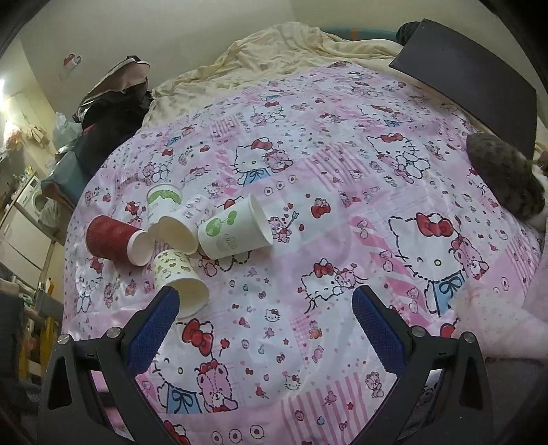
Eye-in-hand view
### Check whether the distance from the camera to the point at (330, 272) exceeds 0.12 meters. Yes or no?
yes

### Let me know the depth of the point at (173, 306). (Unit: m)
The camera is separated from the point at (173, 306) by 0.104 meters.

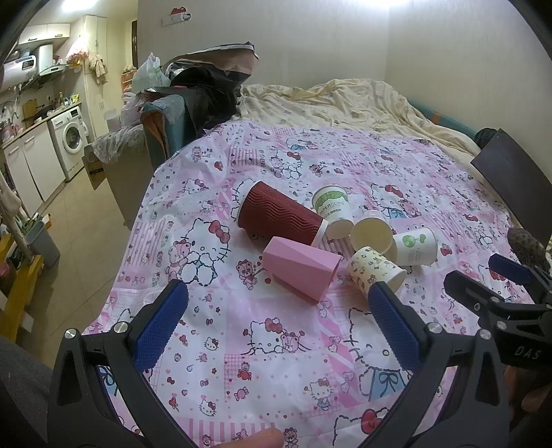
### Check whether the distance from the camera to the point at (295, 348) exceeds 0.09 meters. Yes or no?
yes

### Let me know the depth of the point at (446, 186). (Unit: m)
The camera is separated from the point at (446, 186) by 0.545 meters.

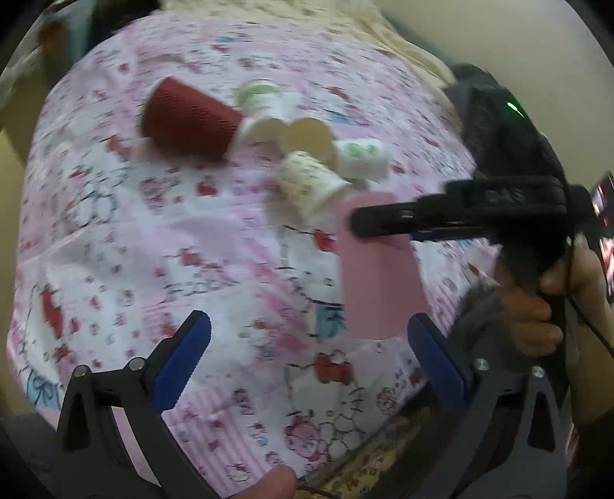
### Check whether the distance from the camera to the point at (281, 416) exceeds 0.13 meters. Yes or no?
yes

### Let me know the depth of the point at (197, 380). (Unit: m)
The camera is separated from the point at (197, 380) by 0.157 meters.

